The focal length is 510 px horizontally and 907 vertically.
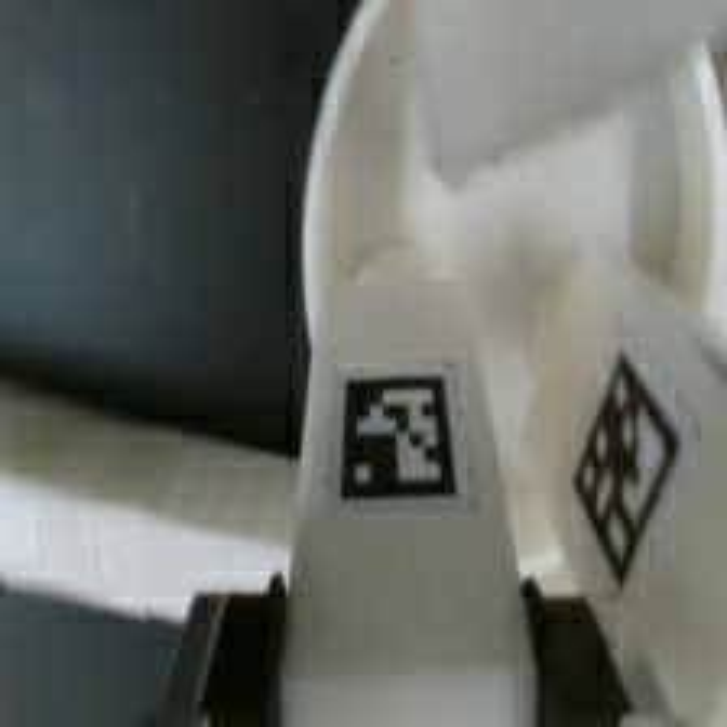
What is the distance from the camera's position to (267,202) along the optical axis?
16.2cm

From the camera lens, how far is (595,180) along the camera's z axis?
0.139 meters

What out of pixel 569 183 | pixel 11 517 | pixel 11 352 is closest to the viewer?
pixel 569 183

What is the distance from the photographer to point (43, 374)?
187 mm

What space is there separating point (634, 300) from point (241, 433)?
127 mm

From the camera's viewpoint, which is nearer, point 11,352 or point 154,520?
point 154,520

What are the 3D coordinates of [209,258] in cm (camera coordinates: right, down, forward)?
(-5.2, -1.8, 16.8)

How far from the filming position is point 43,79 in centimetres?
16.2

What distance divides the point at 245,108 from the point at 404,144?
0.164 feet

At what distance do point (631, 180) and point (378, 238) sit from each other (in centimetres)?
6.9

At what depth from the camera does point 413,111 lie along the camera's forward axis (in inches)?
5.58

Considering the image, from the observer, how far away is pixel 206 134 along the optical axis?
16.0cm

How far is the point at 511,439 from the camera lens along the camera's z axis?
0.159 metres

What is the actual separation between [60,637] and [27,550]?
0.061 meters

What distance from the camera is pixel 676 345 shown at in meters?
0.093

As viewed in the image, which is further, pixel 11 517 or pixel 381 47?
pixel 11 517

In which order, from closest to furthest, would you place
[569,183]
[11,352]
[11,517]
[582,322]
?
[582,322], [569,183], [11,517], [11,352]

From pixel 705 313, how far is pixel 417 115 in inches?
3.07

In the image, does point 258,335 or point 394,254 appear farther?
point 258,335

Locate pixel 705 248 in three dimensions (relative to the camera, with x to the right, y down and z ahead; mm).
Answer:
(81, -15, 124)

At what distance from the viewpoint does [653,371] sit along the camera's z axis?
0.317ft

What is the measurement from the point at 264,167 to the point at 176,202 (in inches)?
1.20

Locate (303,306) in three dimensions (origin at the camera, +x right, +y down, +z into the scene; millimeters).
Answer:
(-21, -9, 168)
